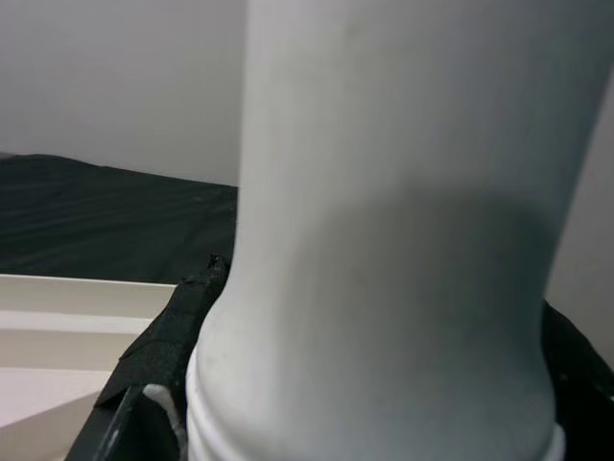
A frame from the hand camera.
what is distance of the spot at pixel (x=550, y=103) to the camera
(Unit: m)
0.082 meters
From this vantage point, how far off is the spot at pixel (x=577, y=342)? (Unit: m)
0.070 meters
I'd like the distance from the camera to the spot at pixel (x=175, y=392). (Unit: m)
0.063 meters
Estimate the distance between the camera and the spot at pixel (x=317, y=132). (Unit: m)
0.060 meters
